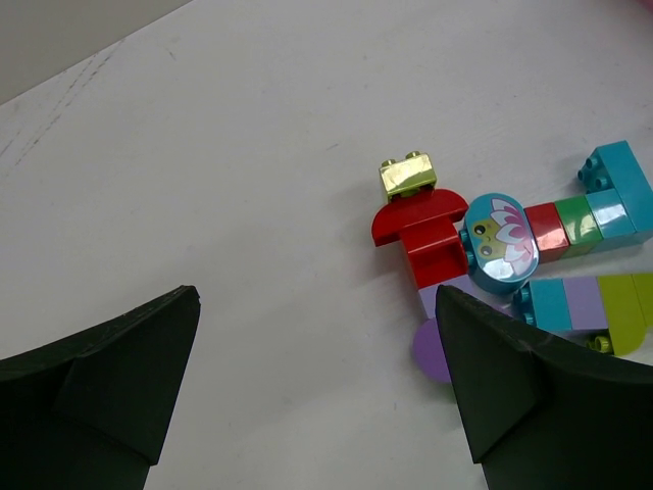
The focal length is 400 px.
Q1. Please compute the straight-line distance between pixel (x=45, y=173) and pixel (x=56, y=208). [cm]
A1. 5.2

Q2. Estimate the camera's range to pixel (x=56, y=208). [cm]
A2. 39.3

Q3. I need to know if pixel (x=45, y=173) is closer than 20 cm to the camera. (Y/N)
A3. N

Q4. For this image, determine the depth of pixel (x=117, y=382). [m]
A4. 0.096

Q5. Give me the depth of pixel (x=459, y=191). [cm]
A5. 30.7

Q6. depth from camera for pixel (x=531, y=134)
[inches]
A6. 12.2

